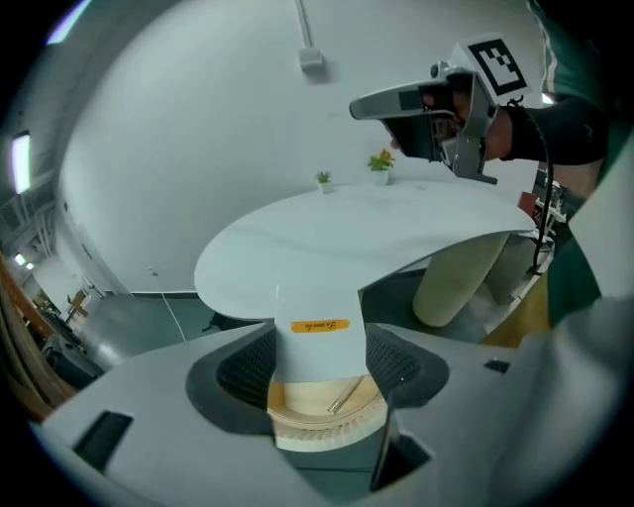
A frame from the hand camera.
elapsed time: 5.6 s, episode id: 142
Find the distance between point (318, 144) and the camera. Use inches. A rough figure will do.
approximately 23 in
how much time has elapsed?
5.6 s have elapsed.
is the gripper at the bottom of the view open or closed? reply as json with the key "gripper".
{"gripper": "open"}
I need to know: is the orange label near (320, 326) over 2 in from the camera?
yes
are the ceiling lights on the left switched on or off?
the ceiling lights on the left are switched on.
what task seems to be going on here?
handling a woven basket with hand-held grippers
